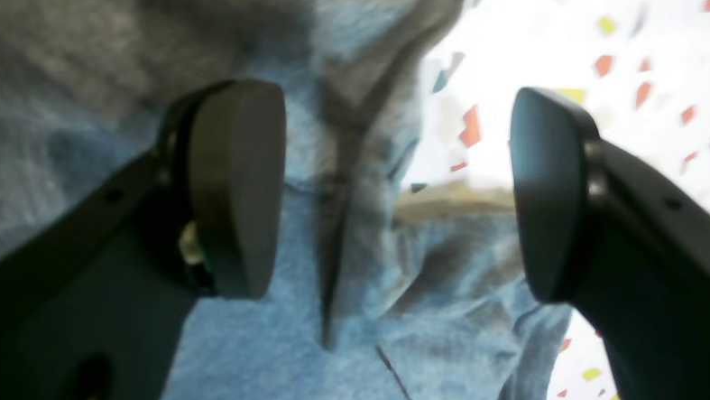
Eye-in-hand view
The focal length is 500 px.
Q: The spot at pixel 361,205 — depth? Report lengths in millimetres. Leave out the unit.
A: 172
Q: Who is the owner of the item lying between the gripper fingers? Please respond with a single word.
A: Indeterminable
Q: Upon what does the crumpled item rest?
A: It rests on a white surface with colourful flecks.
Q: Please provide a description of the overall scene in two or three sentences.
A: A crumpled piece of grey-blue fabric lies across a white surface patterned with small colourful flecks. Two dark, blurred gripper fingers extend into view from the left and right sides.
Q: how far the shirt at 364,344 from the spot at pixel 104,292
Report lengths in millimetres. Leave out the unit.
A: 146
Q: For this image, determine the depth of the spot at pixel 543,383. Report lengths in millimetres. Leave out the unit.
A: 237
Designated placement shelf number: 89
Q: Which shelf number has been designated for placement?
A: Shelf number 89
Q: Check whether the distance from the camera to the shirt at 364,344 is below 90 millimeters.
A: no
